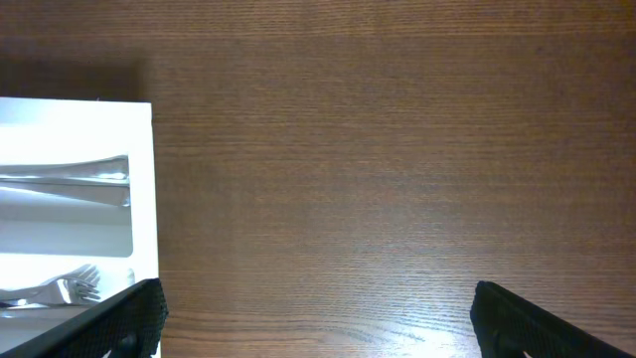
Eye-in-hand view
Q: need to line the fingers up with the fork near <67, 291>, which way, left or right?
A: It's left for the fork near <67, 291>.
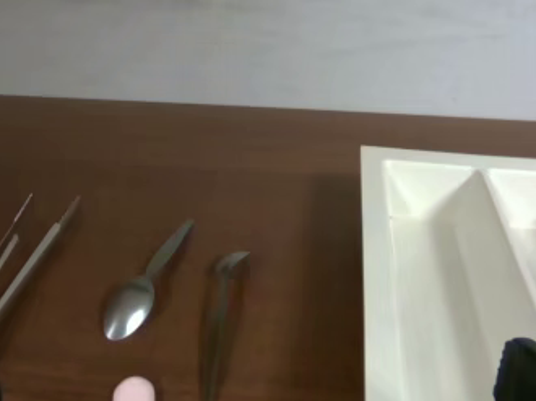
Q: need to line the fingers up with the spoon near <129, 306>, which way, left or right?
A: It's left for the spoon near <129, 306>.
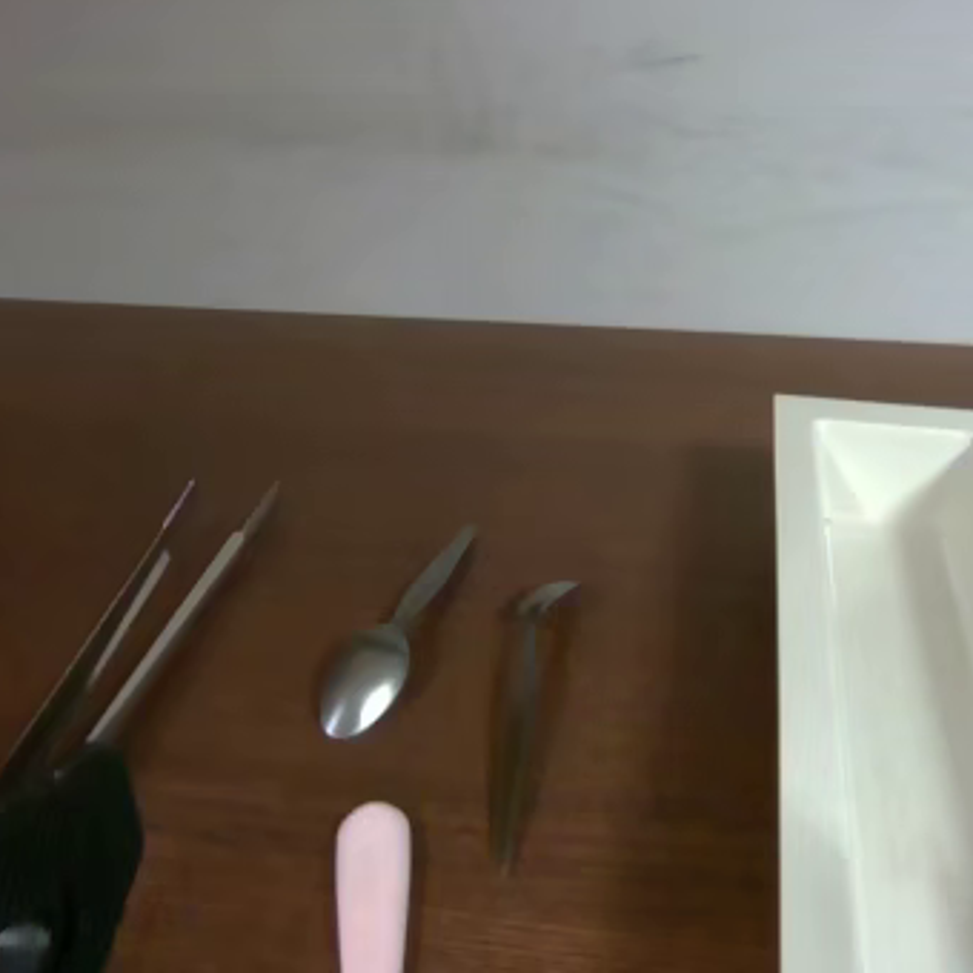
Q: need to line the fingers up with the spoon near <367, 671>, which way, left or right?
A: It's left for the spoon near <367, 671>.
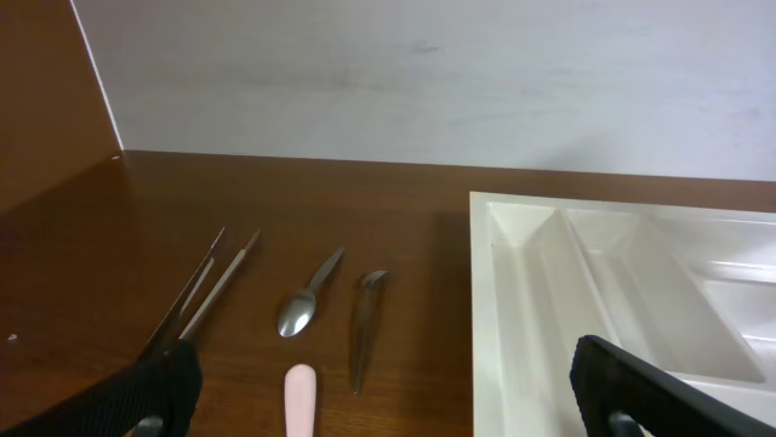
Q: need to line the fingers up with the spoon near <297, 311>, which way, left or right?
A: It's left for the spoon near <297, 311>.
